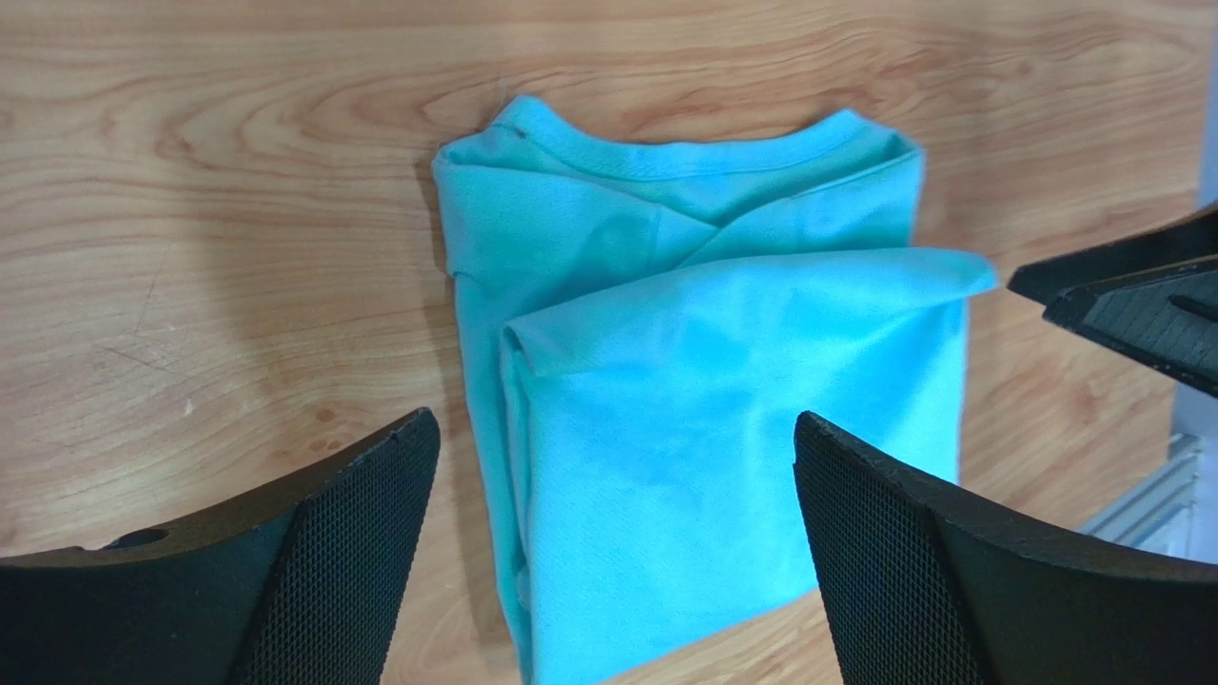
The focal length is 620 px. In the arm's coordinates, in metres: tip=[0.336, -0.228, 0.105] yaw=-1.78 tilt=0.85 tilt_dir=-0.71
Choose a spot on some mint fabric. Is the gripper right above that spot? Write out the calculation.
Mint fabric: at (704, 296)
Where the gripper would land: (507, 370)
Gap right in the picture ≈ 0.068 m
Gap up in the picture ≈ 0.026 m
Picture right, in the arm's axes = (cos(yaw), sin(yaw)) = (cos(-1.78), sin(-1.78)) = (-0.208, -0.978)
Picture up, in the arm's axes = (-sin(yaw), cos(yaw)) = (0.978, -0.208)
Move = gap right × picture right + gap up × picture up = 0.068 × (-0.208, -0.978) + 0.026 × (0.978, -0.208) = (0.011, -0.072) m
New position = tip + move = (0.336, -0.228) + (0.011, -0.072) = (0.347, -0.300) m
Length of the move = √(0.011² + (-0.072)²) = 0.073 m
Lined up (within 0.02 m)? 0.073 ≥ 0.02, so no
